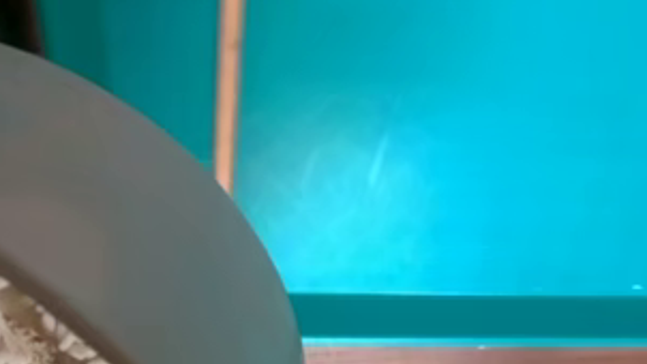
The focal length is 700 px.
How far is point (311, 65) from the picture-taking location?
0.226 m

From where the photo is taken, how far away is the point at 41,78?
0.090m

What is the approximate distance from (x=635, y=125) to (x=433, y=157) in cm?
6.9

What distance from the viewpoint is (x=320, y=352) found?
0.292 meters

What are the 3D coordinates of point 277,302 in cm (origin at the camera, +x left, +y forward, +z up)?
(0.7, 9.8, -1.7)

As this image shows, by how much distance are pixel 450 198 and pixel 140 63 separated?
0.118 m

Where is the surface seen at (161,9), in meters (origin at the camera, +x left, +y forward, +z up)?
(0.050, 0.216, 0.053)

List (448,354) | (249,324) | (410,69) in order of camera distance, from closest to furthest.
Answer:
(249,324) < (410,69) < (448,354)

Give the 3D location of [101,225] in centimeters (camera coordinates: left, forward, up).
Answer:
(2.3, 7.1, -0.5)

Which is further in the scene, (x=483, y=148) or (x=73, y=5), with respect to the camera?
(x=483, y=148)

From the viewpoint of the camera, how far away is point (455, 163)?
9.71 inches

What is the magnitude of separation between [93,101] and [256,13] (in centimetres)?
13.2

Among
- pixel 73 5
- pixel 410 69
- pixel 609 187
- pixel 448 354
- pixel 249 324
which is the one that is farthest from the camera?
pixel 448 354

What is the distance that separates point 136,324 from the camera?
0.064m

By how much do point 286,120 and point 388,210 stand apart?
52 millimetres

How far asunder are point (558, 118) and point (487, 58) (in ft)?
0.113

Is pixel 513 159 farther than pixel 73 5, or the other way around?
pixel 513 159

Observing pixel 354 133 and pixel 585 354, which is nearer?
pixel 354 133

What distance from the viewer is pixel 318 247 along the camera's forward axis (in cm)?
26.2

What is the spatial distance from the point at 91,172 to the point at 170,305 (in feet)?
0.061

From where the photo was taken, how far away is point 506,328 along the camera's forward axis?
26.9 centimetres

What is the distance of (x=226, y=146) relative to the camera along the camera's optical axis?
0.240 m

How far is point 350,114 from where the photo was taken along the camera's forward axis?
236mm
